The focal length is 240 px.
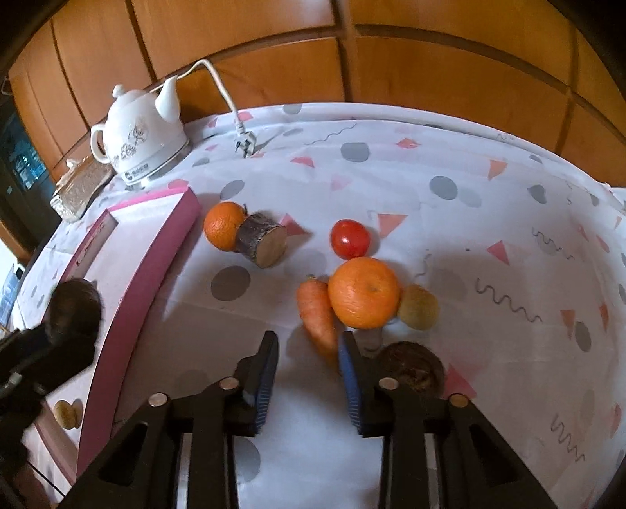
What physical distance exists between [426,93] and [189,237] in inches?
14.47

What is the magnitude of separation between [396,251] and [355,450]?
13.5 centimetres

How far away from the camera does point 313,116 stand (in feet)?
1.015

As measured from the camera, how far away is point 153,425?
0.050m

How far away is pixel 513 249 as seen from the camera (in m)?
0.154

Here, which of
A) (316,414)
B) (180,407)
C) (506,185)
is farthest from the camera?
(506,185)

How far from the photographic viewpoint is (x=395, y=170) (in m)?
0.219

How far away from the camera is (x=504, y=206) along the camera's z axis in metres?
0.180

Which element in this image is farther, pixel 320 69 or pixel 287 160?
pixel 320 69

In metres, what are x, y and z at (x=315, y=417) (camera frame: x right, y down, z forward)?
(0.004, 0.077, 0.112)

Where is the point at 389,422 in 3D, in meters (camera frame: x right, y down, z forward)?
(0.026, 0.047, 0.063)

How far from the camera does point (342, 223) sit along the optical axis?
0.162 metres

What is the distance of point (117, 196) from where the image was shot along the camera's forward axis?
1.103 feet

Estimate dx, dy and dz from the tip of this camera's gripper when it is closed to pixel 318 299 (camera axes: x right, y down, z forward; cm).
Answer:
(0.4, -2.2, 0.5)

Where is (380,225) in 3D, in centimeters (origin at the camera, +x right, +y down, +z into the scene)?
(5.8, -3.9, 18.5)

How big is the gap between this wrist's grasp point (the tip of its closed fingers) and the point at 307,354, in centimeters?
1.1

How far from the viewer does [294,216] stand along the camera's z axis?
0.654 feet

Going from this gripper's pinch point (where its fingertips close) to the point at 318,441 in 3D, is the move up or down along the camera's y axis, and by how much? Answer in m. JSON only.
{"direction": "down", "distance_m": 0.051}

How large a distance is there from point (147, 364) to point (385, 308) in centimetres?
16.5

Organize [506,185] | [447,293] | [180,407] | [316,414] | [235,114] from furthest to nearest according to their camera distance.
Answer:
[235,114] > [506,185] > [447,293] > [316,414] > [180,407]

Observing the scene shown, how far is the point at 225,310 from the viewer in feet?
0.512

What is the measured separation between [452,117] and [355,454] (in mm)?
410

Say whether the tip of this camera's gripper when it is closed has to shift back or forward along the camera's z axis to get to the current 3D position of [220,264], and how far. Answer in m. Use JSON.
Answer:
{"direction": "forward", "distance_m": 0.051}

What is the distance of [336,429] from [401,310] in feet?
0.243

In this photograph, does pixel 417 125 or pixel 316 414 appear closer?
pixel 316 414

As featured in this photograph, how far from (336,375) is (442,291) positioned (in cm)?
9.0

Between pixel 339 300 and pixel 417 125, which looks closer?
pixel 339 300
